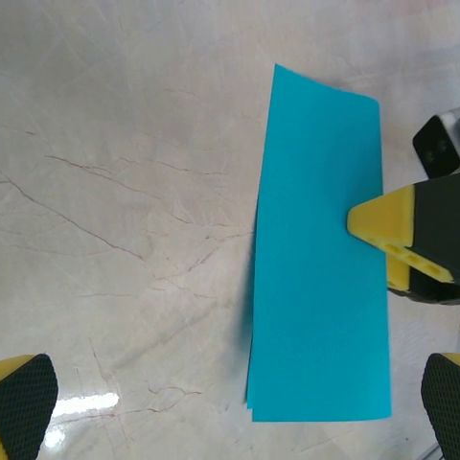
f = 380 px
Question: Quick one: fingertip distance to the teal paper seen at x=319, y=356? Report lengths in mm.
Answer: 144 millimeters.

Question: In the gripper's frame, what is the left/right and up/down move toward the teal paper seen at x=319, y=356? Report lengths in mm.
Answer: Right: 50 millimeters and down: 92 millimeters.

